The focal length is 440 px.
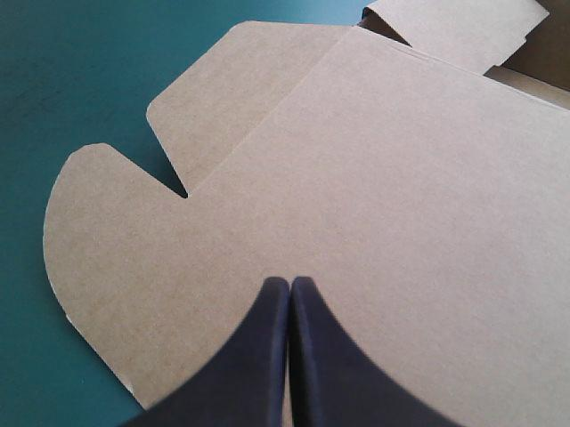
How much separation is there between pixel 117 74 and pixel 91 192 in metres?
0.168

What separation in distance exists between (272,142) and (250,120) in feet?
0.084

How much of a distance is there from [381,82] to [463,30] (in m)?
0.109

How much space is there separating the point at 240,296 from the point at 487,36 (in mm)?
298

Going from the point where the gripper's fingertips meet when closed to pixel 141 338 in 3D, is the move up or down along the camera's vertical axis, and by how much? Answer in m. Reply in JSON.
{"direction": "down", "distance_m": 0.054}

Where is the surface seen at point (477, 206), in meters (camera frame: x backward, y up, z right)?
(-0.267, -0.008, 0.117)

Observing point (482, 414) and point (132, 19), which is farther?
point (132, 19)

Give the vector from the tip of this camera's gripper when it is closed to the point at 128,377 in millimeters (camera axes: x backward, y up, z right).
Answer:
(-123, -70, -87)

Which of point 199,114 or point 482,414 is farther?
point 199,114

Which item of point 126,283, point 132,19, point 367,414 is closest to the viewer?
point 367,414

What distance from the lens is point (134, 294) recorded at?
280 millimetres

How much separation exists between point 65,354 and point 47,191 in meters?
0.138

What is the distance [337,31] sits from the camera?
1.145 feet

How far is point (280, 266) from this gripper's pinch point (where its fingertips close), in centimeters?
15.9

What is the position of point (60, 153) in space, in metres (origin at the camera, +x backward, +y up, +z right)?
(-0.367, 0.033, -0.185)

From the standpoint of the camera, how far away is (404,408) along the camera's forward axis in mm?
64

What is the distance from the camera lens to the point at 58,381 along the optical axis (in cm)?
24.4

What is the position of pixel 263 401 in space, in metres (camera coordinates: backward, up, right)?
(-0.065, -0.031, -0.003)

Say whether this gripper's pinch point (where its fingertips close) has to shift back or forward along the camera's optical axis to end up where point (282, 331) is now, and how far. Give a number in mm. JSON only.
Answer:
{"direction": "back", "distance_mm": 32}

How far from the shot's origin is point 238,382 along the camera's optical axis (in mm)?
71

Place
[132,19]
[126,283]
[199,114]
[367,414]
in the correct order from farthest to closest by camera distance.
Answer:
1. [132,19]
2. [199,114]
3. [126,283]
4. [367,414]

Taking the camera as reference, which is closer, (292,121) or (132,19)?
(292,121)

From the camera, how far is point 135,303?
10.85 inches

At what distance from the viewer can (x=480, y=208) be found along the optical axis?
0.266 metres

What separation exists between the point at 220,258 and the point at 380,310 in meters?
0.110

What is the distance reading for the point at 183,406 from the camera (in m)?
0.063

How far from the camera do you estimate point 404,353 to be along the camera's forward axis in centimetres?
25.6
